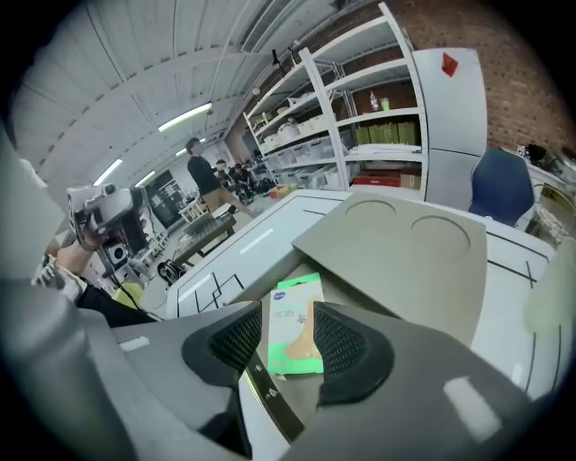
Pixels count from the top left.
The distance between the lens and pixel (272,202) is 3.1 metres.
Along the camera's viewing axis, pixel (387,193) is 1.3 metres out.
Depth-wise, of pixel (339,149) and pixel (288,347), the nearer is pixel (288,347).
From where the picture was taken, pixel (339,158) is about 1.6 metres away.
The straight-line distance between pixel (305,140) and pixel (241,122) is 3.3 metres.
